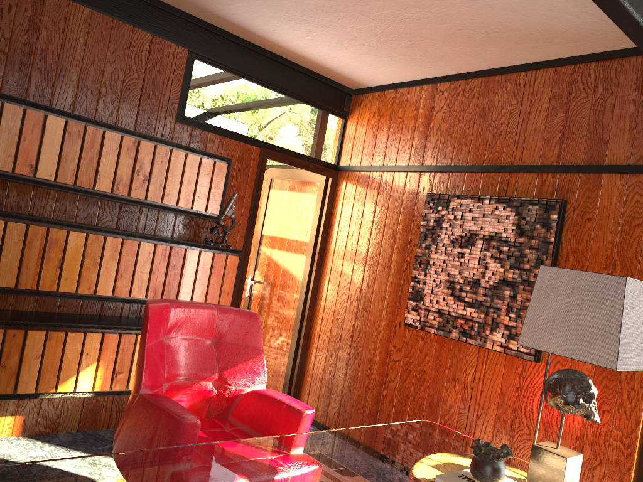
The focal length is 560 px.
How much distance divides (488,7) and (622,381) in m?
1.90

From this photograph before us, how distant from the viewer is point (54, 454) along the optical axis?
289 centimetres

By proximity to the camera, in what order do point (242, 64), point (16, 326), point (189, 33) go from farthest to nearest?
point (242, 64), point (189, 33), point (16, 326)

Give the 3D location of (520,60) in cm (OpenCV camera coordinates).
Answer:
(116, -105, 323)

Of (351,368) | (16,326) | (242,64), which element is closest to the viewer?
(16,326)

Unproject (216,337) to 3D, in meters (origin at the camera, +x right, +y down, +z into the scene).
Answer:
(-0.48, 0.44, 2.55)

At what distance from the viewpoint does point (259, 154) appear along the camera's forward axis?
12.7 ft

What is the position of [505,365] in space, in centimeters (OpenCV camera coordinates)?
(102, 69, 309)

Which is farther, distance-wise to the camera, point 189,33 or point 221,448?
point 189,33

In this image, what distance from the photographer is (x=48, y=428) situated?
3141mm

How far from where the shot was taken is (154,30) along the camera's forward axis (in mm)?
3299

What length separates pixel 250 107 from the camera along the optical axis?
3818 mm

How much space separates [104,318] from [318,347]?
5.43 ft

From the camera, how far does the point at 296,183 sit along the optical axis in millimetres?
4569

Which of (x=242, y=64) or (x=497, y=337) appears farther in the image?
(x=242, y=64)

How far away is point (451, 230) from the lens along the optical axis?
3.40 metres

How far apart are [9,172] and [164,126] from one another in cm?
100

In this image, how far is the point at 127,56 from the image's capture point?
3216 mm

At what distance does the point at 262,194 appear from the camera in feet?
16.7

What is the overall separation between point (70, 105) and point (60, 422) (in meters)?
1.79

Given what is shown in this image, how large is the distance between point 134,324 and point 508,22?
101 inches

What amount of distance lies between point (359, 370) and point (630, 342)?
240 centimetres

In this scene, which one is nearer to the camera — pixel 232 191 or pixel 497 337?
pixel 497 337
